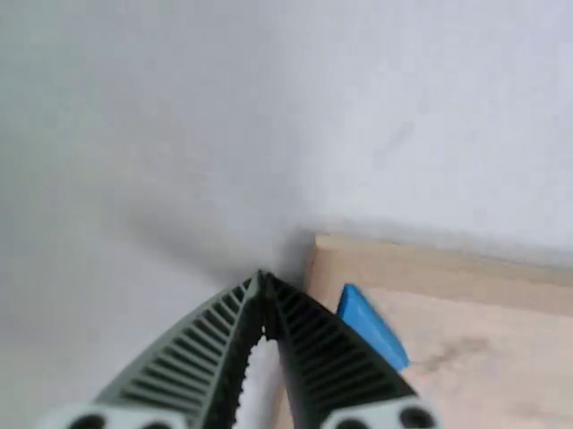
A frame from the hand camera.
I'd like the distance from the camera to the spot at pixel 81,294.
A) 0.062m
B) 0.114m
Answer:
B
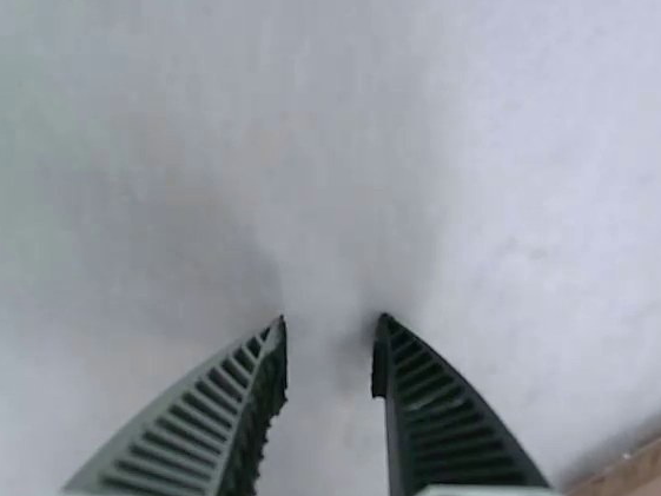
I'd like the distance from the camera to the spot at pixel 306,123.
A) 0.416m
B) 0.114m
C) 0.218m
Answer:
B
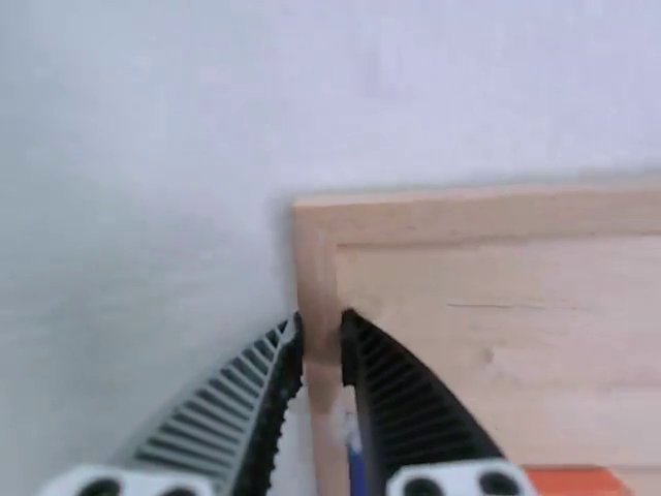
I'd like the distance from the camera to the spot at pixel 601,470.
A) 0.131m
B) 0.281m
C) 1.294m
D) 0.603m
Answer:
A
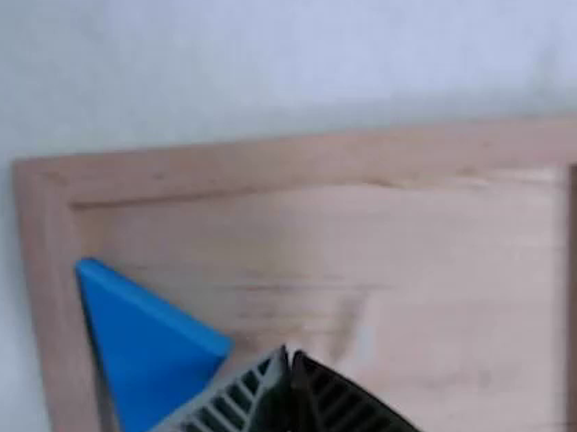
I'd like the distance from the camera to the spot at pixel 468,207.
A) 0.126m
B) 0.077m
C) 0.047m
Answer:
A
